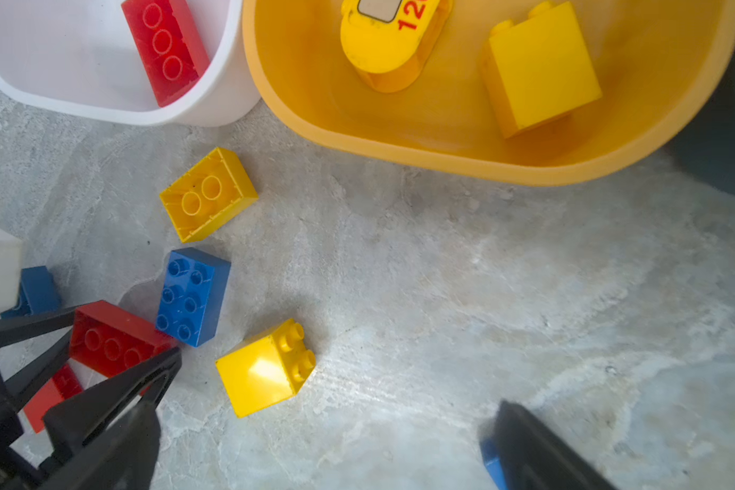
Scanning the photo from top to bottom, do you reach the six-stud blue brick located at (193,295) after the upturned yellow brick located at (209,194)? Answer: yes
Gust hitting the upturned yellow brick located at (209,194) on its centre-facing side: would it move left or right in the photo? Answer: left
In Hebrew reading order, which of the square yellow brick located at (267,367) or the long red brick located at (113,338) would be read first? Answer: the square yellow brick
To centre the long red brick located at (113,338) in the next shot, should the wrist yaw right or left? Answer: left
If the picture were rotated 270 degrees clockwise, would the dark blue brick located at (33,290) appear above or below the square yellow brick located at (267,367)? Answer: below
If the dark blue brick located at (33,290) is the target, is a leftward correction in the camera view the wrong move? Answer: no
